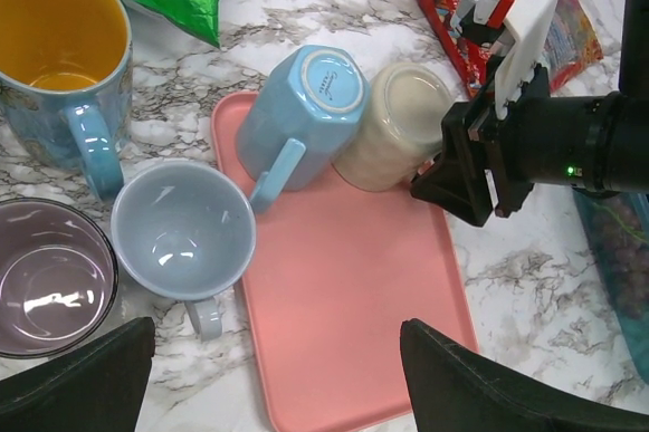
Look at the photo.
The horizontal direction the pale blue-grey mug located at 183,228 must move in the image to reach the blue mug located at 305,114 is right.
To line the pink plastic tray located at 352,262 up with the gripper, the robot's other arm would have to move it in this image to the left.
The sideways direction that takes the gripper toward the round purple mug located at 27,270 is left.
Along the image's vertical axis, the blue mug located at 305,114 is displaced from the round purple mug located at 27,270 in this direction: up.
